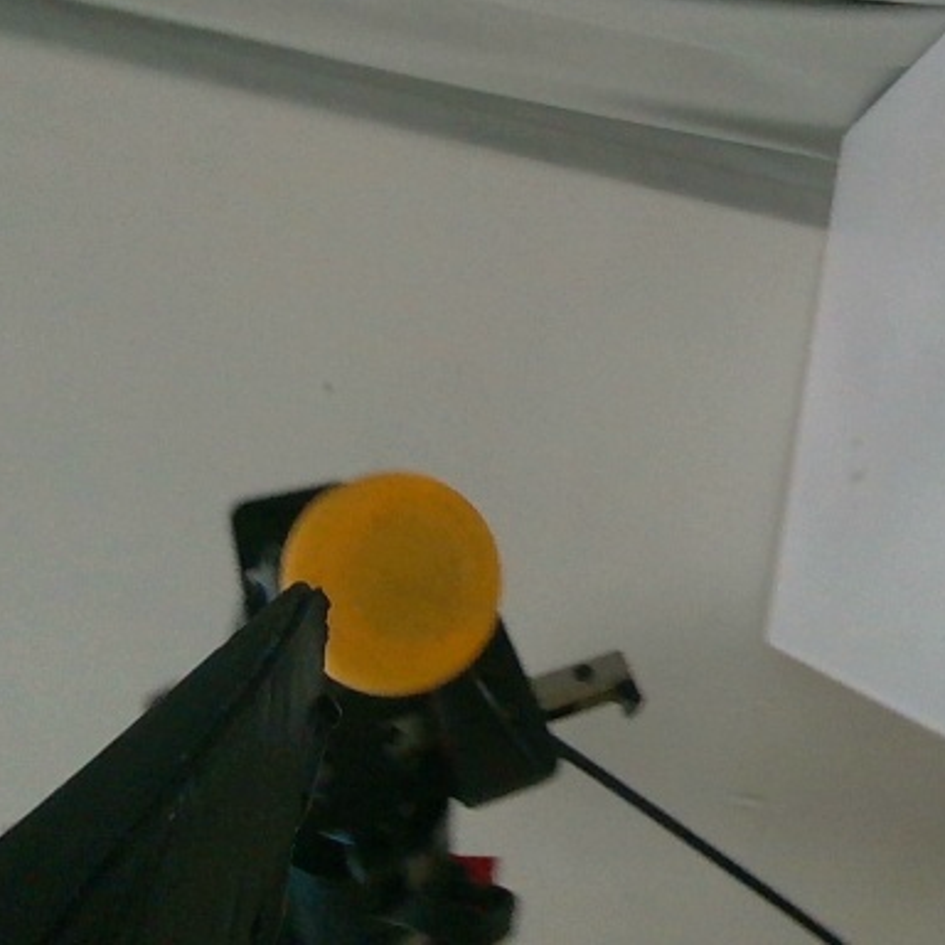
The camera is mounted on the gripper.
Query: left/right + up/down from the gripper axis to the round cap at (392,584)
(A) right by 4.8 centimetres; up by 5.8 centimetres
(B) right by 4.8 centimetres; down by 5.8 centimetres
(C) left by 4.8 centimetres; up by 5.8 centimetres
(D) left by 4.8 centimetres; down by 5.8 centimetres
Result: D
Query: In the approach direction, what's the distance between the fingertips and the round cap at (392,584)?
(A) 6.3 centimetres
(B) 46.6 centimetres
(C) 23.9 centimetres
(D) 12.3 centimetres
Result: A
